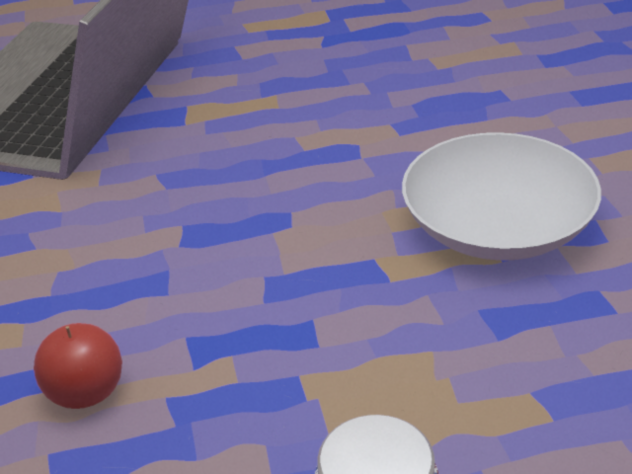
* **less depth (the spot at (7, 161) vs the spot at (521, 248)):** spot at (521, 248)
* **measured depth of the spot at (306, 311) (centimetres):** 87
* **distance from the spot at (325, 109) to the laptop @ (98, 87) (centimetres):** 25
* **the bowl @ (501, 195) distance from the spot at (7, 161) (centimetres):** 50
